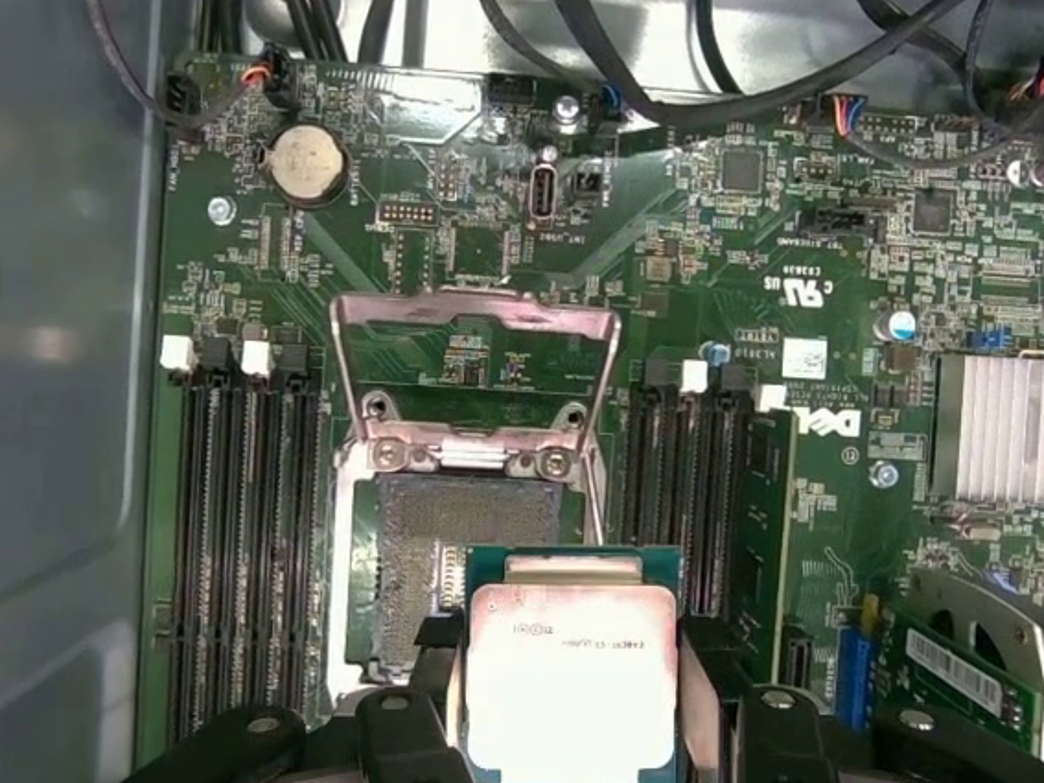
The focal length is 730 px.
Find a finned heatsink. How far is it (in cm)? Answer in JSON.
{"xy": [1020, 420], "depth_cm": 20.8}
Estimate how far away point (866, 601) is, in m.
0.21
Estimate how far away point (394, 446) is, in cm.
20.3
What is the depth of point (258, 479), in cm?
20.5
